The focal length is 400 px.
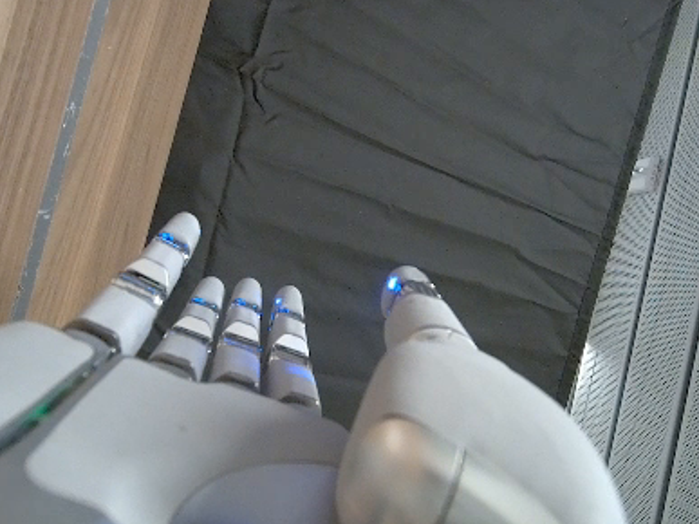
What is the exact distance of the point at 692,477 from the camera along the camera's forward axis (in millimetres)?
1195

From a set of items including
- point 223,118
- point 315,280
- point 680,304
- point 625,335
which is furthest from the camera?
point 625,335

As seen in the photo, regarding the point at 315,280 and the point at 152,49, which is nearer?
the point at 152,49

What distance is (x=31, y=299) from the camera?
0.766 ft

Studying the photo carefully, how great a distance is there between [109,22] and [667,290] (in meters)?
1.699

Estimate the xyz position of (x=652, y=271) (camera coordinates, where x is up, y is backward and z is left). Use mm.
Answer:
(-38, -1498, -1037)

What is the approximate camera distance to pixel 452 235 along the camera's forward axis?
0.757 meters

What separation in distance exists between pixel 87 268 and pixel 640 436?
1.628 metres

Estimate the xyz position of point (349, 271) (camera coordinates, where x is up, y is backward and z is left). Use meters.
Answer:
(-0.017, -0.683, 0.003)

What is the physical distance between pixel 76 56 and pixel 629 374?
5.627 ft

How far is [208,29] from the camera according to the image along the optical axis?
23.69 inches

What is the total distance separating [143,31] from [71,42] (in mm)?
122

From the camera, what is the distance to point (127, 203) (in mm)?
371

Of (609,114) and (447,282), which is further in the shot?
(609,114)

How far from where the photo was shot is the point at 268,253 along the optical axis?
24.62 inches

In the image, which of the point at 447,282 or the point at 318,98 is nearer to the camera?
the point at 318,98

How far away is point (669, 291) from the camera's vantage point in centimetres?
143.0

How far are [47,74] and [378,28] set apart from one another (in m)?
0.619

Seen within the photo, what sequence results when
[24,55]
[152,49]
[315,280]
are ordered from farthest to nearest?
1. [315,280]
2. [152,49]
3. [24,55]

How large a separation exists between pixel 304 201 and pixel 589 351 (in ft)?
4.706

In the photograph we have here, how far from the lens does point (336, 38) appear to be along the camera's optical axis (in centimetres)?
68.6

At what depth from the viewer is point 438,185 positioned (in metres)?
0.749

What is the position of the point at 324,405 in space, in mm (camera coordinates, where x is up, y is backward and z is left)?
(-224, -657, 45)
